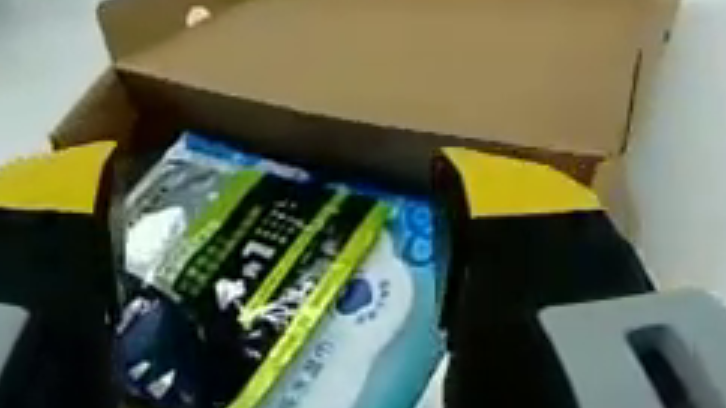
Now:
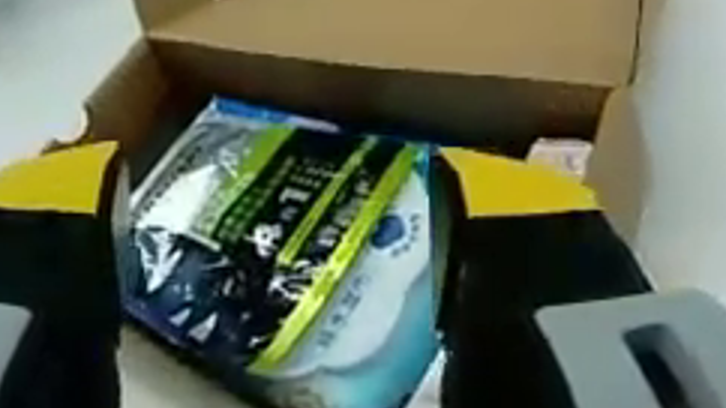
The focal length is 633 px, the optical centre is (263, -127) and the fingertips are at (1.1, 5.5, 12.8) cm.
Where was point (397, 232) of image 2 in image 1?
[364, 297]
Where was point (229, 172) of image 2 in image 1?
[194, 218]
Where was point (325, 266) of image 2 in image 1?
[288, 329]
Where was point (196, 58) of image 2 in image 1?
[165, 91]
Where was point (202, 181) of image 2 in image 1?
[167, 224]
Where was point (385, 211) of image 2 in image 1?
[353, 274]
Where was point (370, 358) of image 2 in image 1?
out of view
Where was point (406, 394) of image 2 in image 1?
out of view
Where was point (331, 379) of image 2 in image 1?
out of view
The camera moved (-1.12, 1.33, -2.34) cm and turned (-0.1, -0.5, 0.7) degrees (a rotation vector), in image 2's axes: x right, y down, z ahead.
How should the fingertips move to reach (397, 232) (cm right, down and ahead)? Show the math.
Match in image 1: (364, 297)
Lens distortion: too large to triangulate
Depth by eye ≈ 21.2 cm
Right of the camera ≈ 5.1 cm
Down from the camera ≈ 13.9 cm
From the fingertips = (right, down, depth) − fingertips = (5.1, 13.9, 21.2) − (1.1, 5.5, 12.8) = (4.0, 8.4, 8.4) cm
Is that point where the fingertips would close? no
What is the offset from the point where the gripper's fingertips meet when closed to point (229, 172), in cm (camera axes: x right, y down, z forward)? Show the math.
Match in image 1: (194, 218)
Lens distortion: too large to triangulate
Depth by eye ≈ 29.1 cm
Right of the camera ≈ -1.7 cm
Down from the camera ≈ 15.0 cm
From the fingertips = (right, down, depth) − fingertips = (-1.7, 15.0, 29.1) − (1.1, 5.5, 12.8) = (-2.8, 9.5, 16.3) cm
Is that point where the fingertips would close? no
